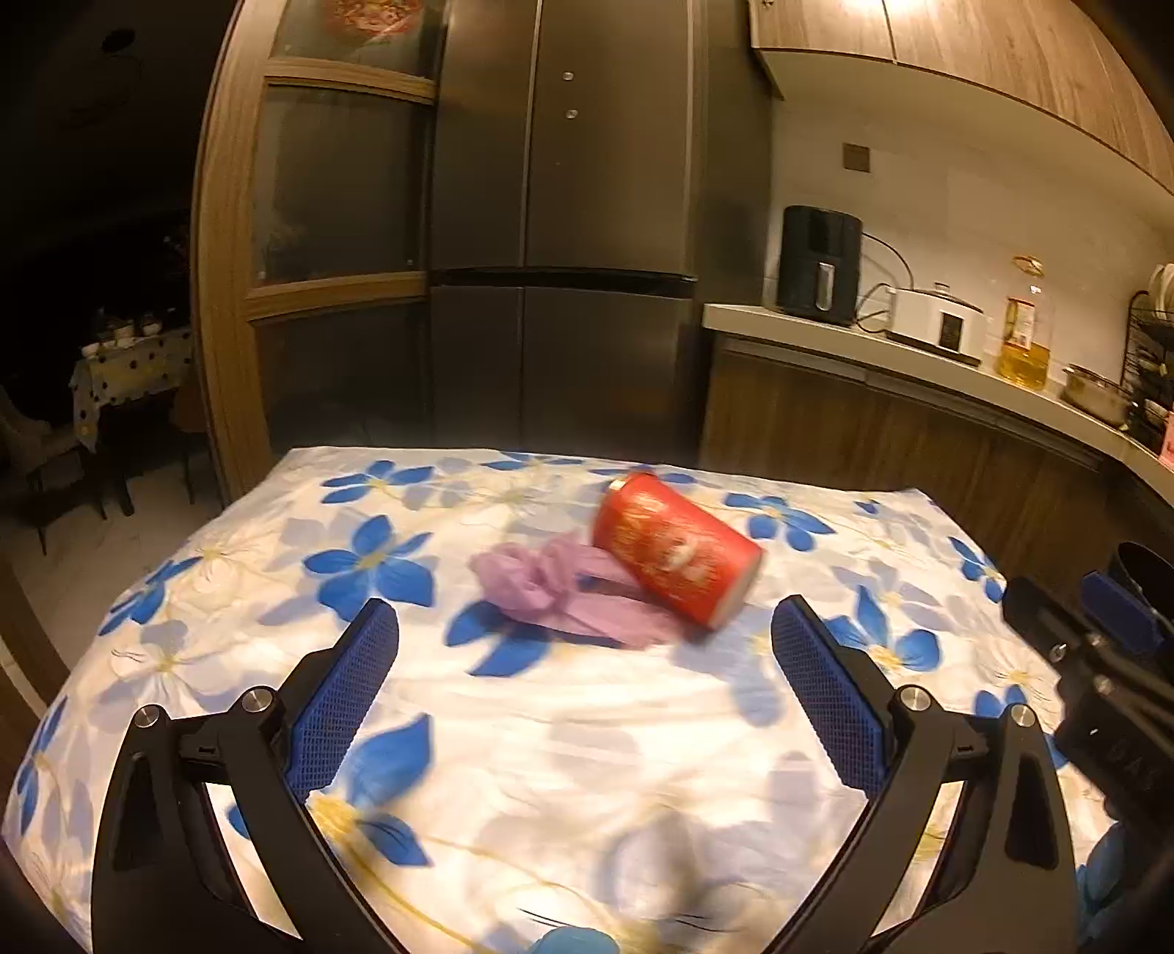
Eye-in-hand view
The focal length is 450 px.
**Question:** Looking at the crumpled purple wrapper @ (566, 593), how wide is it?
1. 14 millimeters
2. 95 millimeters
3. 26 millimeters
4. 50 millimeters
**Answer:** 4. 50 millimeters

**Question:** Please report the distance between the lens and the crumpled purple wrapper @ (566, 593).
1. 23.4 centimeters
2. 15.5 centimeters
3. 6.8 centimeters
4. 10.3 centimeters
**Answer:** 1. 23.4 centimeters

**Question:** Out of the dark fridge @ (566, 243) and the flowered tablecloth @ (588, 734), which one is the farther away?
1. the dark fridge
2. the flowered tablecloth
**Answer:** 1. the dark fridge

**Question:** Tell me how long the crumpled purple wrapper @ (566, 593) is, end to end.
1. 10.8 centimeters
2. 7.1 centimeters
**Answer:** 1. 10.8 centimeters

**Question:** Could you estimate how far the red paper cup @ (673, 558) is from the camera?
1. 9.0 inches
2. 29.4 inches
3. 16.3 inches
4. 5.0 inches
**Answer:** 1. 9.0 inches

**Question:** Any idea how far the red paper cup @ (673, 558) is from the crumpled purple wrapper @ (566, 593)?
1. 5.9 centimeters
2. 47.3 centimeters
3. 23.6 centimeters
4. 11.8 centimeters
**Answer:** 1. 5.9 centimeters

